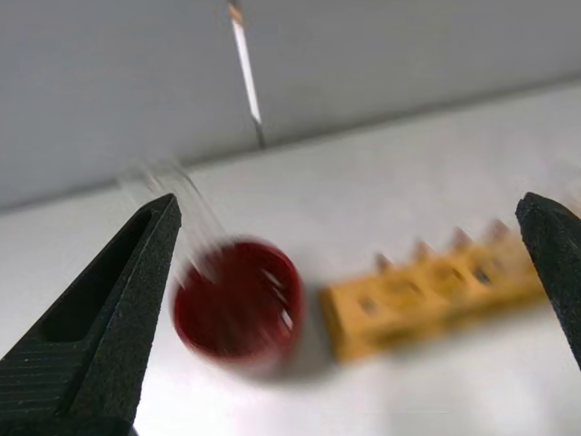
Q: the depth at the surface at (x=217, y=65)?
A: 35.3cm
Q: Compared with the surface at (x=278, y=48), is the surface at (x=90, y=304) closer to the camera? Reply YES or NO.
A: YES
Q: How far off is the surface at (x=80, y=14) from whoever took this picture?
A: 29.7cm
Q: what depth is the surface at (x=41, y=244) at
A: 41.2cm
Q: Quick one: depth of the surface at (x=26, y=178)?
A: 40.8cm
Q: Is the surface at (x=204, y=368) nearer than 40cm to the camera or not? Reply YES or NO.
A: YES
Q: how far away is the surface at (x=90, y=304) from the surface at (x=26, y=178)
A: 38.6cm
